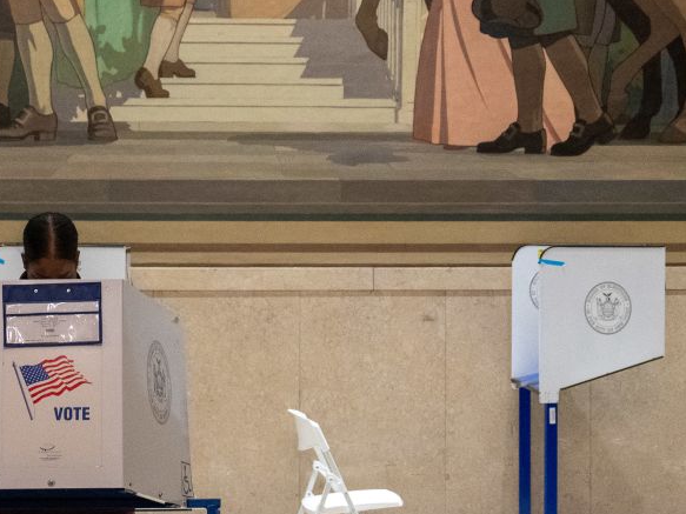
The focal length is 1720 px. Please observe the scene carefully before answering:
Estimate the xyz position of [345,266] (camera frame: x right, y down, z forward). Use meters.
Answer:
(0.01, 0.05, 8.31)

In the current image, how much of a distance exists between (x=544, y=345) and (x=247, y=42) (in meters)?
2.05

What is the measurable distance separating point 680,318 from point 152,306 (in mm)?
4831

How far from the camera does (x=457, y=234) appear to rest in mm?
8350

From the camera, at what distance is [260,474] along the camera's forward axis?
27.3ft

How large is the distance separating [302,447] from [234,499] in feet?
3.02

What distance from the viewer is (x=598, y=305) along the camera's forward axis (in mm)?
7793

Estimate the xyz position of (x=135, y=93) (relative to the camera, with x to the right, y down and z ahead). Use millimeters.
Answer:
(-996, -786, 8259)

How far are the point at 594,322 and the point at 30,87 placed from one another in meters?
2.88

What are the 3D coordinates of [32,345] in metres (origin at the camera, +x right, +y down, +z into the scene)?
(-0.71, 0.20, 3.92)

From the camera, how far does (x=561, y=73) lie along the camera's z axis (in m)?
8.41

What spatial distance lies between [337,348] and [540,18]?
1879 mm

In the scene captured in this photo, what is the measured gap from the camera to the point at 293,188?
27.2 ft

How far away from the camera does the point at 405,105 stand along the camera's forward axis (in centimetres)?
834

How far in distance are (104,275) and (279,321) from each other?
1.18 metres

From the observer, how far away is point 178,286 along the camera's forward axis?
8244 mm

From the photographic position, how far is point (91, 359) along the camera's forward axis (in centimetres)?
391

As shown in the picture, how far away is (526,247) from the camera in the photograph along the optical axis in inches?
320
